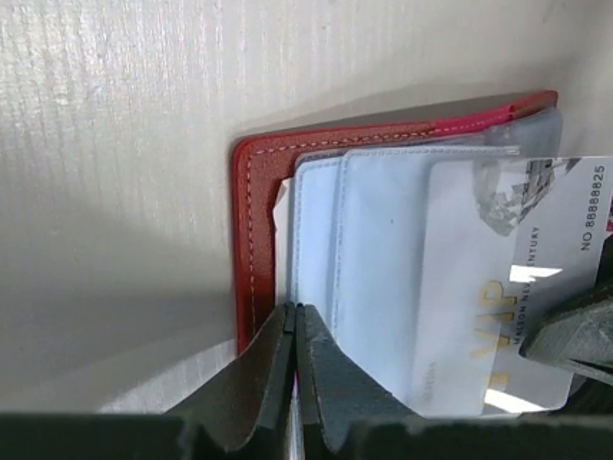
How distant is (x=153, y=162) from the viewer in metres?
0.114

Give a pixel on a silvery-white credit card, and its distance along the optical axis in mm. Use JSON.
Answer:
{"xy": [510, 285], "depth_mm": 165}

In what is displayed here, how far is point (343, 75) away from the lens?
0.473 feet

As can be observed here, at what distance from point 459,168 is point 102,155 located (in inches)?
3.83

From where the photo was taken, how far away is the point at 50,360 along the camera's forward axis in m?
0.110

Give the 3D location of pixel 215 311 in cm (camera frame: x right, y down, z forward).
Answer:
(-2.2, 2.0, 13.6)

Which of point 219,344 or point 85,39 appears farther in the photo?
point 219,344

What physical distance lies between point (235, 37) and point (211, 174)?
0.029 metres

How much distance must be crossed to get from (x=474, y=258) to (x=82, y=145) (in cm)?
11.2

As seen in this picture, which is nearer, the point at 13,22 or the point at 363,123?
the point at 13,22

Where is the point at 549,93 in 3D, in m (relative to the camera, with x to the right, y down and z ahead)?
(0.094, -0.052, 0.219)

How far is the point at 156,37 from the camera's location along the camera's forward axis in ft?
0.353

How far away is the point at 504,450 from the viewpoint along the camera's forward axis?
3.2 centimetres

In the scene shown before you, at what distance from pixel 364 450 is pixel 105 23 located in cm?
9.3

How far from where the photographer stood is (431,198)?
16.2 centimetres

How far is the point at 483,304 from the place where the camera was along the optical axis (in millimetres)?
168

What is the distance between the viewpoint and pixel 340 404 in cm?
8.1

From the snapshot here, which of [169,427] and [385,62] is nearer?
[169,427]
